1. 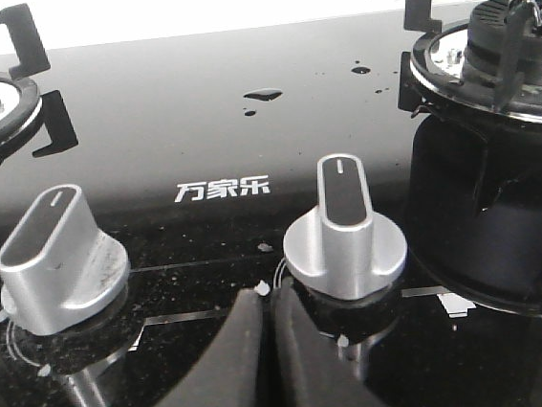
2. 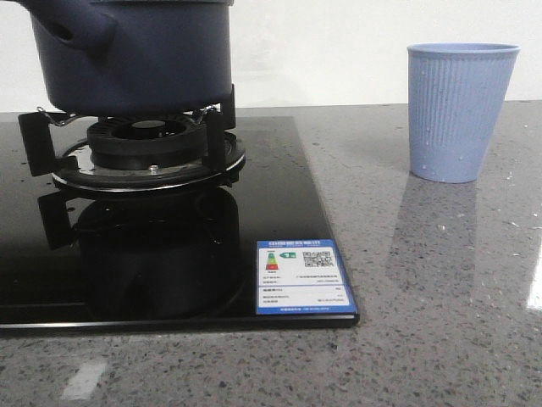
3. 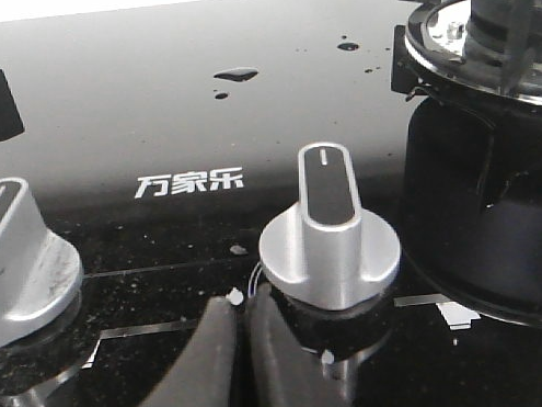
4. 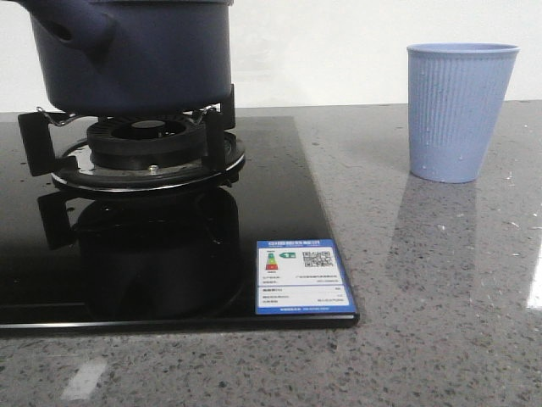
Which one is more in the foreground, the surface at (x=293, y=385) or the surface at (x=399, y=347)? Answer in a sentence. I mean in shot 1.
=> It's the surface at (x=293, y=385).
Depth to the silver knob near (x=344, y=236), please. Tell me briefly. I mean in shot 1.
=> Roughly 0.137 m from the viewpoint.
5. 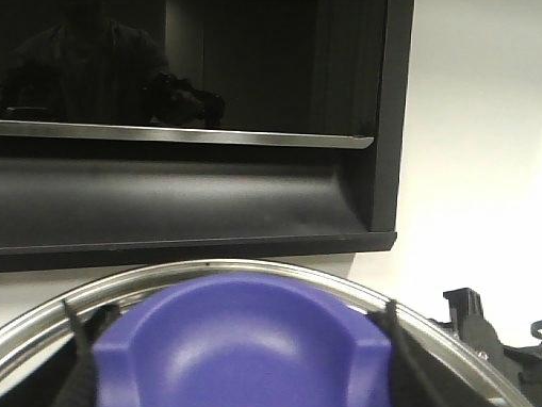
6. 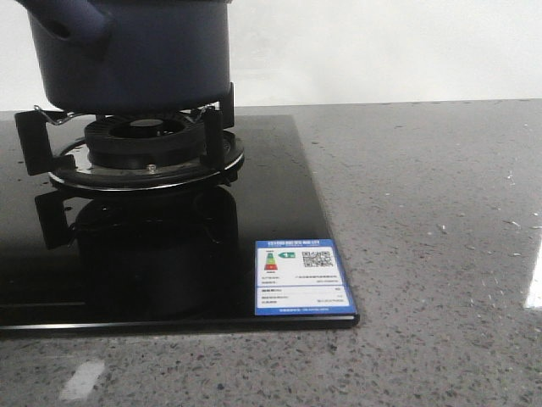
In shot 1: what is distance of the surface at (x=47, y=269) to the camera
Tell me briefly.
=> About 0.148 m from the camera.
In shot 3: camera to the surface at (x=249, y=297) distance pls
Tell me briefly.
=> 0.172 m or so.
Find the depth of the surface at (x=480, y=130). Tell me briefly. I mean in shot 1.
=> 0.250 m or so.
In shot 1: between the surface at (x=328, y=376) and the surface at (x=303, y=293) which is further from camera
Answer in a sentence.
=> That's the surface at (x=303, y=293).
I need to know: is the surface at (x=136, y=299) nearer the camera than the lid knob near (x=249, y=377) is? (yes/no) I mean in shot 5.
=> no
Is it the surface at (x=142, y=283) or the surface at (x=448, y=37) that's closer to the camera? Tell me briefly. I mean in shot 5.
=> The surface at (x=142, y=283), by the look of it.
